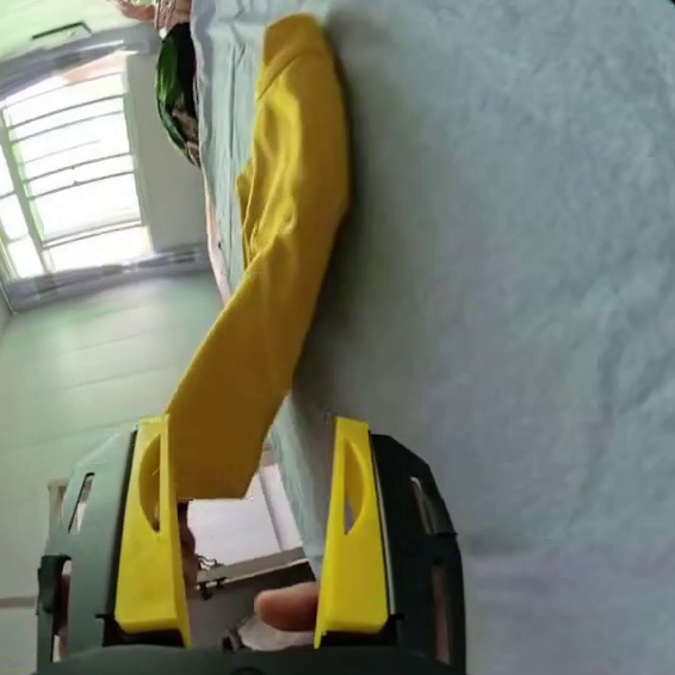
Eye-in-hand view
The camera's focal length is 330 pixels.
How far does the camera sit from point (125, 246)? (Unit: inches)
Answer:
128.1 inches
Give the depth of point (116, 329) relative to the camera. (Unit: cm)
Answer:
288.4 centimetres
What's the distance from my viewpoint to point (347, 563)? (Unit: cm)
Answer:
6.2 centimetres
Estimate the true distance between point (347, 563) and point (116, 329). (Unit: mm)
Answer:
3575 millimetres
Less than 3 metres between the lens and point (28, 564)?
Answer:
Yes
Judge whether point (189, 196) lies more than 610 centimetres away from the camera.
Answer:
No
